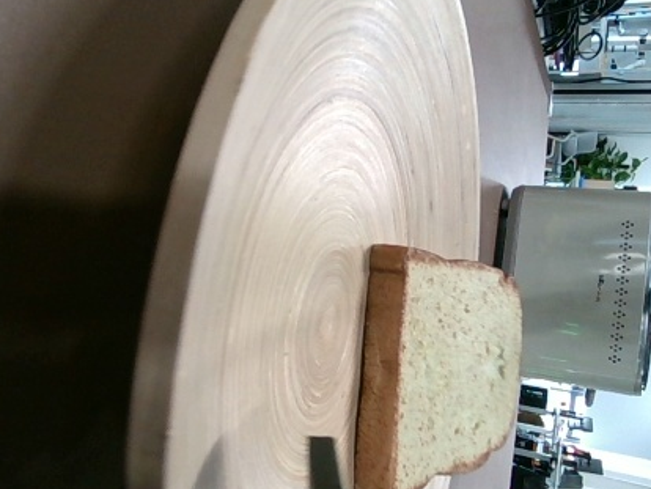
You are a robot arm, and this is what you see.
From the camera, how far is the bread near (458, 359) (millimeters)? 312
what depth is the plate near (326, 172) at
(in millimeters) 220
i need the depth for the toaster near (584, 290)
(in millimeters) 743
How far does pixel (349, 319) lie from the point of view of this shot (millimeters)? 260
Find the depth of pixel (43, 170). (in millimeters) 123
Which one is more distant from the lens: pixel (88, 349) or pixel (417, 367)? pixel (417, 367)
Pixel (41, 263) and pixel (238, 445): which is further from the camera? pixel (238, 445)
